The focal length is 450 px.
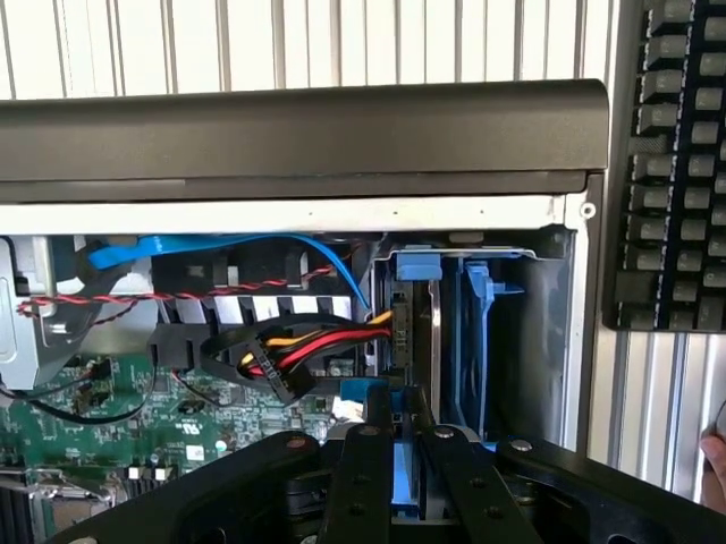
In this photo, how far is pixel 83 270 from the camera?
18.9cm

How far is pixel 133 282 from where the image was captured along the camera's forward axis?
0.235 metres

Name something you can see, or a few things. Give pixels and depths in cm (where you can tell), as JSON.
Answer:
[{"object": "blue data cable", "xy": [191, 243]}, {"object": "disk", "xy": [430, 329], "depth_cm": 17.3}]

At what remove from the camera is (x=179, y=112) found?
0.490 ft

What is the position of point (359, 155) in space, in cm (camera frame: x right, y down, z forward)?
(-0.1, -3.9, 14.4)

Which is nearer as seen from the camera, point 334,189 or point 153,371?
point 334,189

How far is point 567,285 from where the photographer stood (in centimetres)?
15.6

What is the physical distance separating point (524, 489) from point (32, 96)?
0.405 meters

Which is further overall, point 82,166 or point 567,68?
point 567,68

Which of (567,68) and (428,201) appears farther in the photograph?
(567,68)

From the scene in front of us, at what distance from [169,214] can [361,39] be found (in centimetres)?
22.2

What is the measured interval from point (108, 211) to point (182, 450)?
9.59 inches

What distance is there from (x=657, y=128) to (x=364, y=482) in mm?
286

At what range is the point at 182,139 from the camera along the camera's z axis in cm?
14.9

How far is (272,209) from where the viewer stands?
0.494 ft

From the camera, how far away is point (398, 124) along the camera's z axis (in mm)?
143

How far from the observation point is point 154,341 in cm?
24.4

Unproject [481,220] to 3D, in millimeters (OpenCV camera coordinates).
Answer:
(39, -19, 146)
